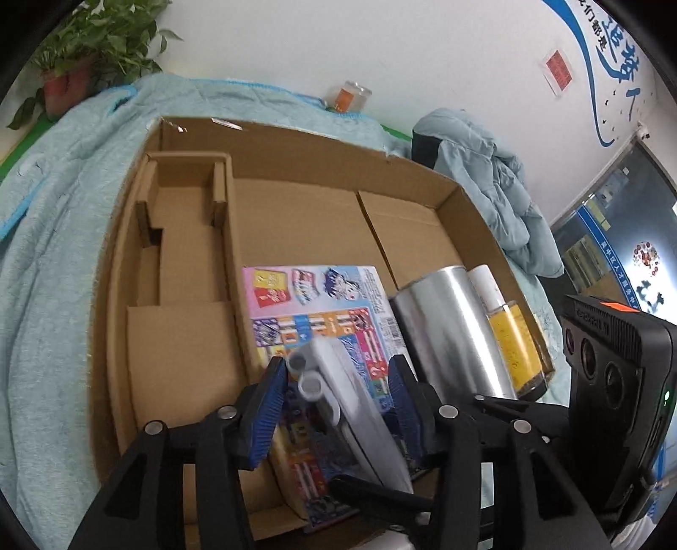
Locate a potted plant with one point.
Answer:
[85, 51]

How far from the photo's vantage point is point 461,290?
0.23 metres

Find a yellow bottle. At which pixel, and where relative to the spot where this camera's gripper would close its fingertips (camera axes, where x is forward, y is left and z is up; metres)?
(512,334), offset (0.116, -0.199, -0.012)

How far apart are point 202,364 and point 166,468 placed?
3.82 inches

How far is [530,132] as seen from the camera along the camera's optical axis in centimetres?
93.8

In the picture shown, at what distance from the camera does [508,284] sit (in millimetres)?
368

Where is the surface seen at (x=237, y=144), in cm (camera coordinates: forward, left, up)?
(26.3, 12.4, 18.2)

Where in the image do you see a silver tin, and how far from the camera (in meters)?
[449,330], 0.215 meters

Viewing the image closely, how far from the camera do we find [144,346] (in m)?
0.13

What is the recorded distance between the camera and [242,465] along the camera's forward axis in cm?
6.4

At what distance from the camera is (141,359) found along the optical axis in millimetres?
124

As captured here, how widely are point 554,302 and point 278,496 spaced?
310.5 cm

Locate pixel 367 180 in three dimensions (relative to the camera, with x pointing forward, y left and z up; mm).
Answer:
(385, -46, 179)

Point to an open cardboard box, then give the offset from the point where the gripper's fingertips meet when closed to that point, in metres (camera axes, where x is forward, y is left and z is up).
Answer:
(296, 220), offset (0.184, 0.052, 0.126)

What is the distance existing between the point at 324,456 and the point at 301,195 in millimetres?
313

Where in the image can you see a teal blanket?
[51,254]

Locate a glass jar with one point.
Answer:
[349, 97]

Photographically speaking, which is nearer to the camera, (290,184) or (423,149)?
(290,184)

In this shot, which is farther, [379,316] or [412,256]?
[412,256]

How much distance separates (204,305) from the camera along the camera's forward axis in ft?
0.54

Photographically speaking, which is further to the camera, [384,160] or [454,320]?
[384,160]

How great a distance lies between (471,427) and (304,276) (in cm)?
18.1

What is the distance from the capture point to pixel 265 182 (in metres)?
0.33
